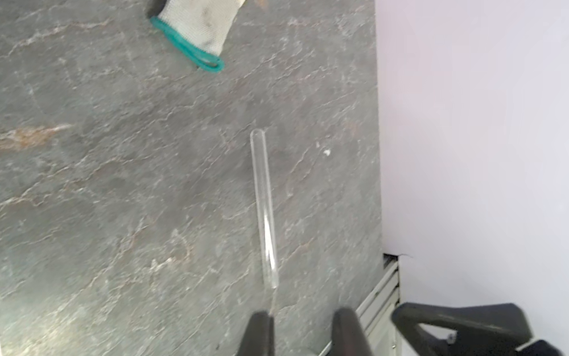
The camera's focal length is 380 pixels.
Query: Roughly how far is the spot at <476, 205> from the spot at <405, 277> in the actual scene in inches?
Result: 7.4 inches
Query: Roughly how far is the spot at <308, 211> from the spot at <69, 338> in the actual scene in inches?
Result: 10.9 inches
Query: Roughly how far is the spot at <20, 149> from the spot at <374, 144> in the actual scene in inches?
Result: 19.9 inches
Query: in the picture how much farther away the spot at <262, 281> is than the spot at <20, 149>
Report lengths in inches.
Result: 7.5 inches
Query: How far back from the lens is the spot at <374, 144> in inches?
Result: 24.6 inches
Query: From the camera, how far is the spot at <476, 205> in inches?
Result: 25.3 inches
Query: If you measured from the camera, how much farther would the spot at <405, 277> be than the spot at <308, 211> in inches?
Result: 10.8 inches
